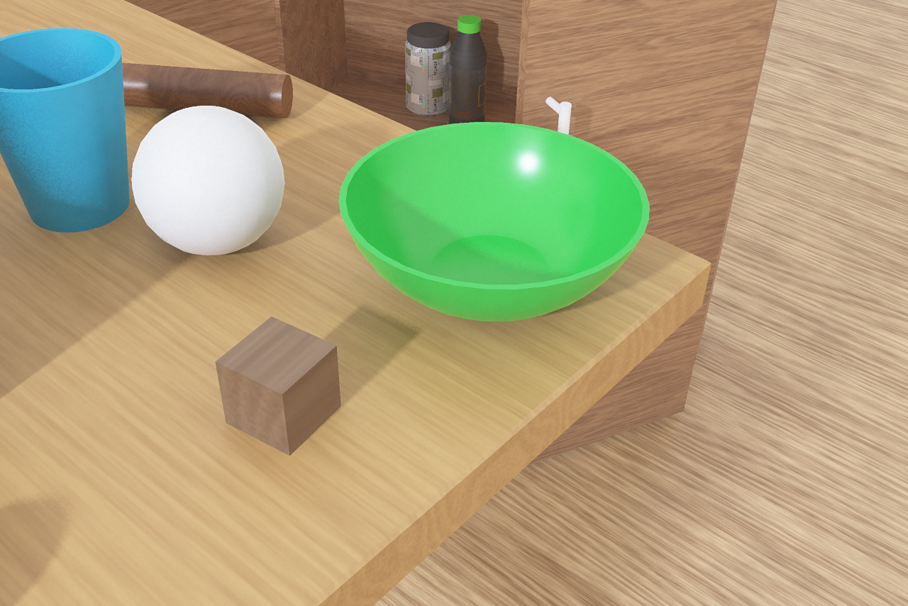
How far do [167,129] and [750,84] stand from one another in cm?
80.9

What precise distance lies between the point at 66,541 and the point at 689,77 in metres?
0.860

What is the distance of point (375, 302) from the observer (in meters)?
0.448

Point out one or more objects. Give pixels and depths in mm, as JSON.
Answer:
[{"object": "cup", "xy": [64, 126], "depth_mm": 446}, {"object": "block", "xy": [279, 384], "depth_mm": 358}]

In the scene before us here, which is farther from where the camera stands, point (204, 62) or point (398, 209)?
point (204, 62)

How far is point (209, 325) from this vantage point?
1.421 ft

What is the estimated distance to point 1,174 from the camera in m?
0.528

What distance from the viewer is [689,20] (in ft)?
3.284

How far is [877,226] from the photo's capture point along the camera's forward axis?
1.785 meters

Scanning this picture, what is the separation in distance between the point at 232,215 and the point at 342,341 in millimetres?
74

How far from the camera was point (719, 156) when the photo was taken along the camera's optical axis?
1.135 m

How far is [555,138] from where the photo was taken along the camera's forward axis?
0.483 metres

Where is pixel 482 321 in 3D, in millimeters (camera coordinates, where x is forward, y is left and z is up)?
(421, -12, -8)

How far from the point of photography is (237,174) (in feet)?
1.419

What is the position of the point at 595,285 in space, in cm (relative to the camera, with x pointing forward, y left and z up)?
(41.0, -5.8, 0.7)

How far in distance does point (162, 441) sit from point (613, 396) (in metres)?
0.987

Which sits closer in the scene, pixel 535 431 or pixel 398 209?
pixel 535 431

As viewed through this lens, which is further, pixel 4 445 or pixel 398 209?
pixel 398 209
